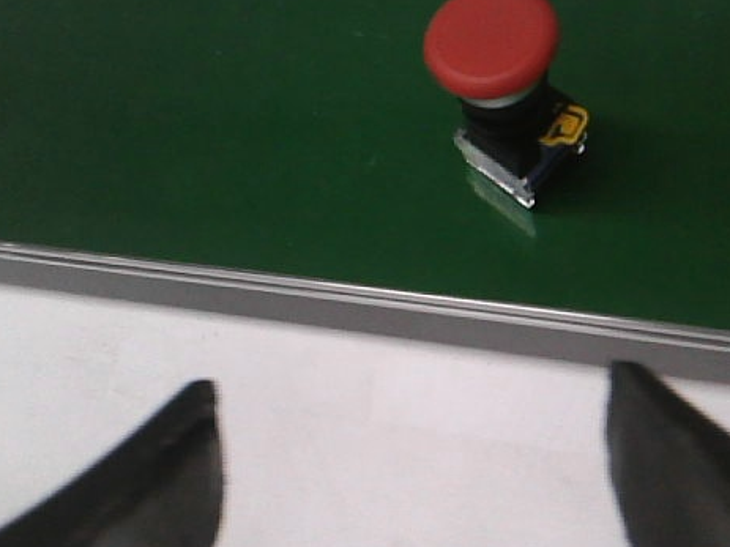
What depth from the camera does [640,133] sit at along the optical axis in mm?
268

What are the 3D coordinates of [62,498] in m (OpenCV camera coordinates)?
(-0.032, 0.024, 0.086)

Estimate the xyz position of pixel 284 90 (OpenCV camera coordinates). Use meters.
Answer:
(-0.033, -0.075, 0.316)

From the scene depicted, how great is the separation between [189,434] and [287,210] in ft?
0.657

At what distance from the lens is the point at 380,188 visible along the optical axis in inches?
11.38

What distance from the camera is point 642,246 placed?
10.02 inches

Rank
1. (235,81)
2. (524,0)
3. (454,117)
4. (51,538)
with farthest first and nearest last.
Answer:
1. (235,81)
2. (454,117)
3. (524,0)
4. (51,538)

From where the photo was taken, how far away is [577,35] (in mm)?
287

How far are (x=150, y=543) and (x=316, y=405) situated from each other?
25.6cm

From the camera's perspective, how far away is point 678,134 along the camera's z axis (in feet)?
0.865

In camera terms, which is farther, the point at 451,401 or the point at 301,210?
the point at 451,401

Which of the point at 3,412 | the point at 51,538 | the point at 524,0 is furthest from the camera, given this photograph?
the point at 3,412

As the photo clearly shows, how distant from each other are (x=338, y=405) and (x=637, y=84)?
0.180 metres

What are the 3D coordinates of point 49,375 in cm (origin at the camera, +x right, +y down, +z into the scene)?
(-14.9, 4.8, 38.5)

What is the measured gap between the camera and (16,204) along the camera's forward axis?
332mm

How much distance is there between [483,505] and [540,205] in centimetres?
12.3

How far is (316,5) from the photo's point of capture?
0.326 meters

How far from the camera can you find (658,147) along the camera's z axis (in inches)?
10.40

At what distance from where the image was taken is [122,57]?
13.56 inches

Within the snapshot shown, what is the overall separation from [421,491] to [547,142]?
15.3cm

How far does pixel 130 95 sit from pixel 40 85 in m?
0.047

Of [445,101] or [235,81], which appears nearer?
[445,101]
